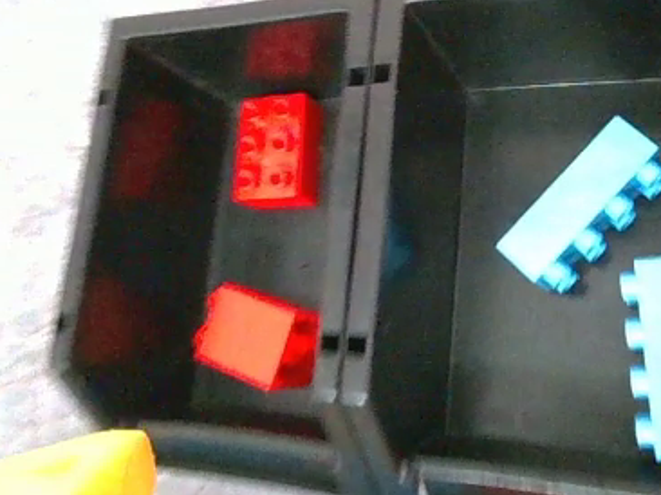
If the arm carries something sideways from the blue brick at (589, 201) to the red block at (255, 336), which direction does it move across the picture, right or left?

Left

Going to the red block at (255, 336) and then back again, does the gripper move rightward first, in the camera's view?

No

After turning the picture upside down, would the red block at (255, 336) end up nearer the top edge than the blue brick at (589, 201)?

Yes

